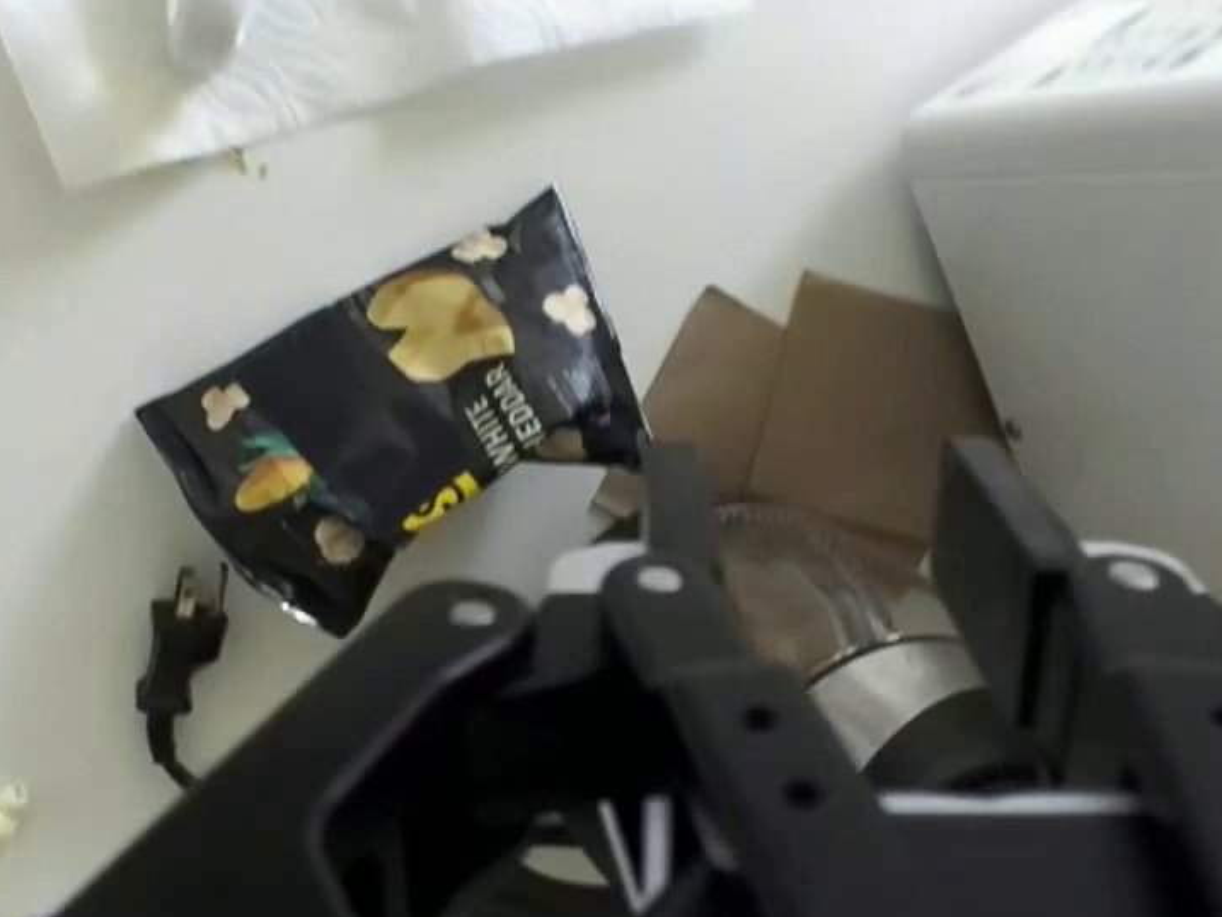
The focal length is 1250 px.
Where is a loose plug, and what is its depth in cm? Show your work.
Location: (181, 655)
Edge pixels: (161, 767), (197, 571)
Apparent size = √((197 - 161)² + (767 - 571)²) = 199 px
Physical size ≈ 7.4 cm
Distance = focal length × physical size / apparent size = 1250 × 7.4 / 199 = 46.5 cm
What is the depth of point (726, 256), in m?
0.520
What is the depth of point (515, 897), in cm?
35.0
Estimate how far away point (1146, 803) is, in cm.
9.7
